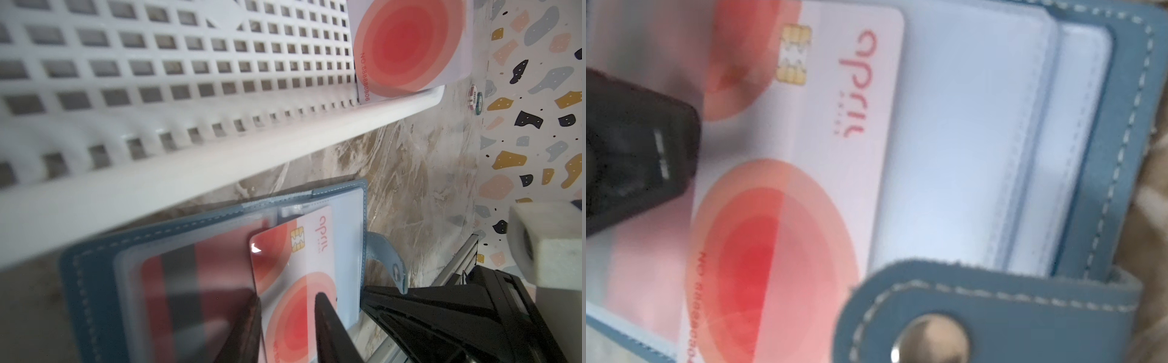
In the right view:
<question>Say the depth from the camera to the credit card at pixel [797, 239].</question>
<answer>Around 11 centimeters.</answer>
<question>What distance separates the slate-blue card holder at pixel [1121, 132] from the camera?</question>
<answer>Around 8 centimeters.</answer>
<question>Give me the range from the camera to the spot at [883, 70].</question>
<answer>Around 10 centimeters.</answer>
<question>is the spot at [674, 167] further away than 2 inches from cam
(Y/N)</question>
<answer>Y.</answer>
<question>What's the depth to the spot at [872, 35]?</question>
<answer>Around 11 centimeters.</answer>
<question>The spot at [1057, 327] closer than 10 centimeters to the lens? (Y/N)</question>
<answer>Y.</answer>
